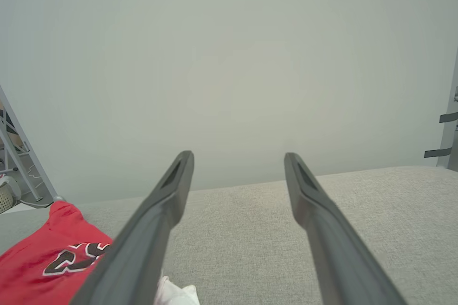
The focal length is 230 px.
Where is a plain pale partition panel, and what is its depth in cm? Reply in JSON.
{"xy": [231, 63], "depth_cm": 50.7}
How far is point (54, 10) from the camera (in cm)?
50.0
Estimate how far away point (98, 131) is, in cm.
61.6
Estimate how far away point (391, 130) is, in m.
0.540
